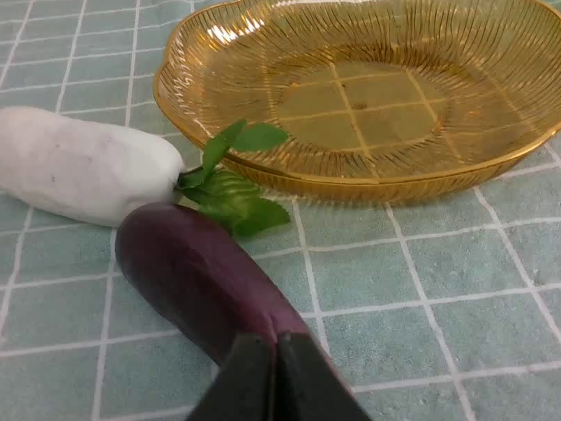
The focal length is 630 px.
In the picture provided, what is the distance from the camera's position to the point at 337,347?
26.5 cm

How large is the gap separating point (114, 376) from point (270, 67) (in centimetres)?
25.1

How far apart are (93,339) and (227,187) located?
0.092m

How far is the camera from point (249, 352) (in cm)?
10.4

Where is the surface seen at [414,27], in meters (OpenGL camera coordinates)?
(0.092, 0.126, -0.444)

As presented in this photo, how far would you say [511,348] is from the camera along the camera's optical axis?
261 mm

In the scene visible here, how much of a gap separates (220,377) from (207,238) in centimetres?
16.4

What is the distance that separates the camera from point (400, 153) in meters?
0.360

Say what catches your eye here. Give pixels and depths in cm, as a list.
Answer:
- radish [75, 163]: 29.5 cm

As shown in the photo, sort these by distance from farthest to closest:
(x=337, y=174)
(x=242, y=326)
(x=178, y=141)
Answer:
(x=178, y=141), (x=337, y=174), (x=242, y=326)

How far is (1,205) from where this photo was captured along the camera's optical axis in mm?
347

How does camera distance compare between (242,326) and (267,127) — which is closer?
(242,326)

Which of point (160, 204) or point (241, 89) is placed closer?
point (160, 204)

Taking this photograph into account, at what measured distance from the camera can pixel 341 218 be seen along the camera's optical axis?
0.324 m

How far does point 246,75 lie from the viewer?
0.427m

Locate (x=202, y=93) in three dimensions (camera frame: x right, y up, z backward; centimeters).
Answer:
(-5.0, 7.5, -40.1)

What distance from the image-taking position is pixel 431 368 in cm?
25.6

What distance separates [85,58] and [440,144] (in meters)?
0.273
